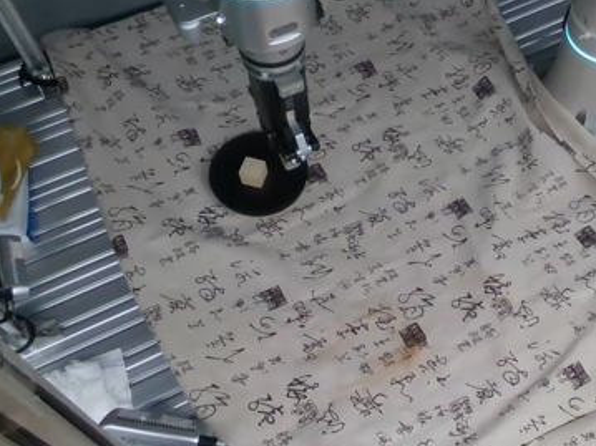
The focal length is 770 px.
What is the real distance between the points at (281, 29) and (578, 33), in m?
0.504
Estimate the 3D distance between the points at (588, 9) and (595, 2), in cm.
1.7
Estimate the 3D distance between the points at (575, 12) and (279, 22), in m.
0.502
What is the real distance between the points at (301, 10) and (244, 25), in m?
0.055
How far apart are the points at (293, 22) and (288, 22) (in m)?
0.006
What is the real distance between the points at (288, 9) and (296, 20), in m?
0.021
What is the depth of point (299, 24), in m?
0.736
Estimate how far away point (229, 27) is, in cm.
73.0
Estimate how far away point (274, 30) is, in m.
0.723
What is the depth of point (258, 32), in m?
0.722
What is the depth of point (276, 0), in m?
0.697
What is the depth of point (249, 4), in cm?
69.9
